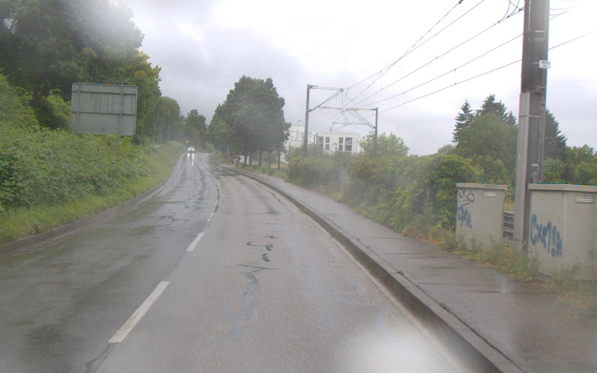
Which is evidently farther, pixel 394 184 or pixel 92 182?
pixel 92 182

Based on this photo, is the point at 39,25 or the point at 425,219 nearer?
the point at 425,219

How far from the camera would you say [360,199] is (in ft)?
71.0

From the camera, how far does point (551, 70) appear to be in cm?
956

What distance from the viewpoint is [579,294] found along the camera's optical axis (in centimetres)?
718

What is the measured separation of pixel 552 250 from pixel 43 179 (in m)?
11.2

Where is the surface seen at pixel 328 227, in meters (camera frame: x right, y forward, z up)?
(0.73, 15.82, -0.95)

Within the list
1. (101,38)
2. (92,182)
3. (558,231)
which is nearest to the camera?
(558,231)

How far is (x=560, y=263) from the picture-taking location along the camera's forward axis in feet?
25.7

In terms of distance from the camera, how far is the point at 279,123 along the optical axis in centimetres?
7482

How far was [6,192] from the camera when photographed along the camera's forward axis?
528 inches

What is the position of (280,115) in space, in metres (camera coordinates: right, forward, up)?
(-2.12, 74.81, 7.81)

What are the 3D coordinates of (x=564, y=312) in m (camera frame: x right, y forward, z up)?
(2.58, 6.44, -1.17)

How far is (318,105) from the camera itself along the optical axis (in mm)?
48013

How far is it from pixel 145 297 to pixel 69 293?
3.14ft

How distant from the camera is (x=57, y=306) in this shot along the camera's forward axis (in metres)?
7.02

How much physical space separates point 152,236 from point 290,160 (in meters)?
31.0

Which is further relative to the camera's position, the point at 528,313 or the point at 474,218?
the point at 474,218

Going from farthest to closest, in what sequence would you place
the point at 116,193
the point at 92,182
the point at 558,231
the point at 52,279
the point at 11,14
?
the point at 11,14
the point at 116,193
the point at 92,182
the point at 52,279
the point at 558,231

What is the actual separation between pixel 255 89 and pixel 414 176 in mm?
62331

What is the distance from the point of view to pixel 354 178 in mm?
22870

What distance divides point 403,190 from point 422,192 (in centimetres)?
114

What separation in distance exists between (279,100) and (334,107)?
27.7m
